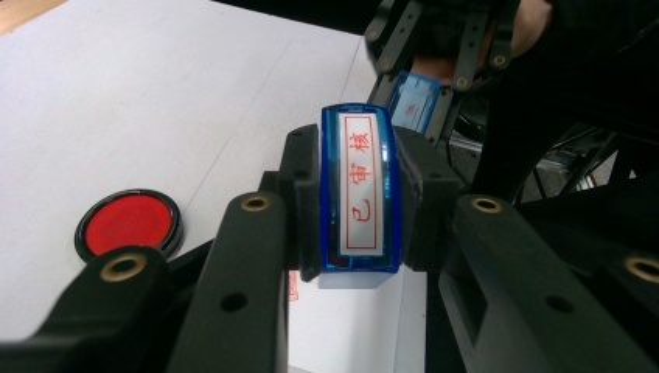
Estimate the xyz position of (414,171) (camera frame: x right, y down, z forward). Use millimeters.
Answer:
(22, -4, 87)

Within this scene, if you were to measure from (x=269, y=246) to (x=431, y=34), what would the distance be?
19.4 centimetres

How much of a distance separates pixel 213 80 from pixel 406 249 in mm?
360

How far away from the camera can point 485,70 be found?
0.178 m

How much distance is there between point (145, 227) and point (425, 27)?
0.233m

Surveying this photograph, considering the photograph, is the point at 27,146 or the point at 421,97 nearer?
the point at 421,97

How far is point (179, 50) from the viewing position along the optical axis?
41.3 centimetres

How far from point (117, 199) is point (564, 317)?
0.283 metres

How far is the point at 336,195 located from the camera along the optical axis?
0.293 ft

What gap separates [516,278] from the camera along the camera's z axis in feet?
0.187

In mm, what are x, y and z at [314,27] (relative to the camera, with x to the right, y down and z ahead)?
(-22, -238, 502)

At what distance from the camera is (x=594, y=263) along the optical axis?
0.068m

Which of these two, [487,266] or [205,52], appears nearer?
[487,266]

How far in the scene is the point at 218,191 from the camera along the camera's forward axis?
0.287m

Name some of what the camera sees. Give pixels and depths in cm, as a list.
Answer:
- white label bearing red characters (361, 190): 8.9 cm

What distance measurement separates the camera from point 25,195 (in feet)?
0.849

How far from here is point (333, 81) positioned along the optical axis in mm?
417

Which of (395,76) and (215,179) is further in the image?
(215,179)
